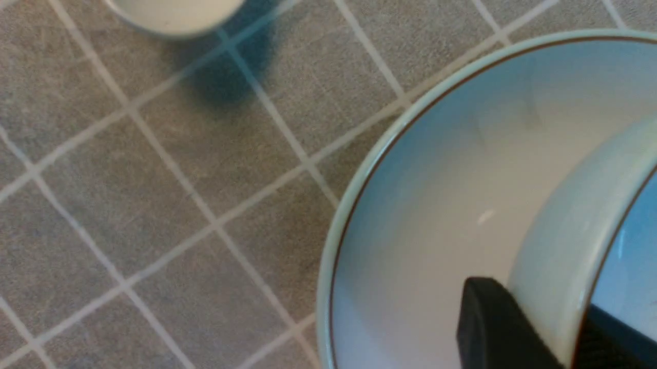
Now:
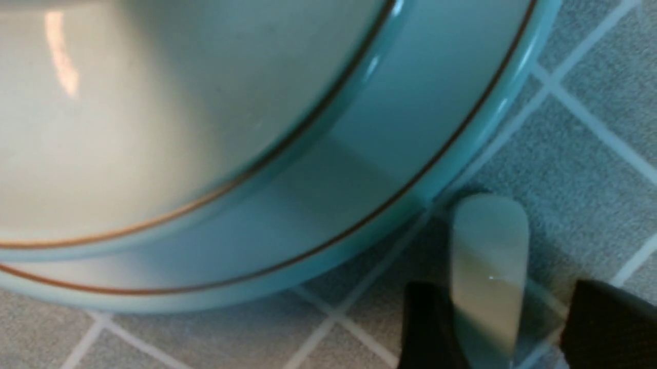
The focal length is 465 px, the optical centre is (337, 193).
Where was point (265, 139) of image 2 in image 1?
out of view
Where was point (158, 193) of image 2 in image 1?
out of view
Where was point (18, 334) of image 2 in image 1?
out of view
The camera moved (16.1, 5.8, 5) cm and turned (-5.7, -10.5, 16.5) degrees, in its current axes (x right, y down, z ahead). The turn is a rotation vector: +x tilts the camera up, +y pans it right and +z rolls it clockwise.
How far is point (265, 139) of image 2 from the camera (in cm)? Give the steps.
Same point in image 1: out of view, so can't triangulate
Depth ≈ 10.2 cm
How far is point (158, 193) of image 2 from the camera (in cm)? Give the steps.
Same point in image 1: out of view, so can't triangulate
Depth ≈ 10.6 cm
